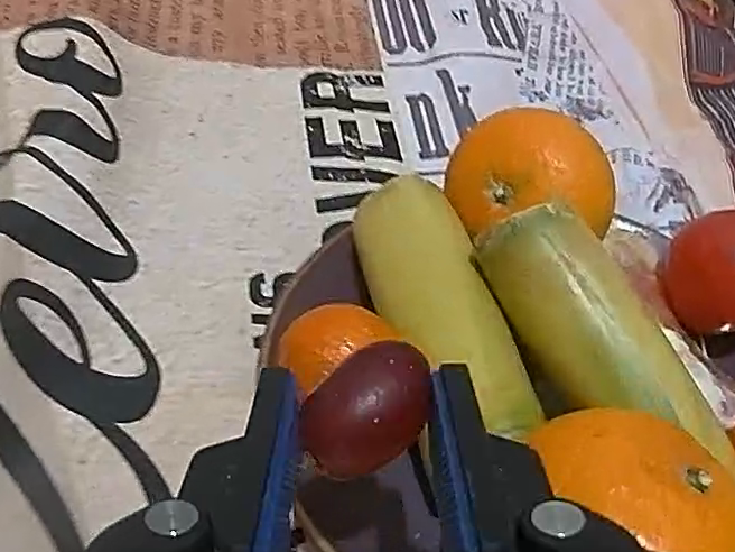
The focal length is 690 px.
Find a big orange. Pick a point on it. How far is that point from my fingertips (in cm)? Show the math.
Where the fingertips would meet: at (368, 392), depth ≈ 13.1 cm
Big orange: at (520, 159), depth ≈ 22.7 cm
Forward = object depth − fingertip depth = 22.7 − 13.1 = 9.6 cm
Right of the fingertips ≈ 5.1 cm
Down from the fingertips ≈ -5.2 cm
Distance = √(forward² + right² + down²) = √(9.6² + 5.1² + (-5.2)²) = 12.1 cm
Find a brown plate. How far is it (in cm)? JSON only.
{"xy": [377, 529], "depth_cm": 16.0}
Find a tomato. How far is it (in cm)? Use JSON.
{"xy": [725, 270], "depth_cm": 21.9}
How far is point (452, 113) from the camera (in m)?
0.323
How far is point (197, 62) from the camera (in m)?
0.314
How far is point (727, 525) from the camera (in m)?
0.116
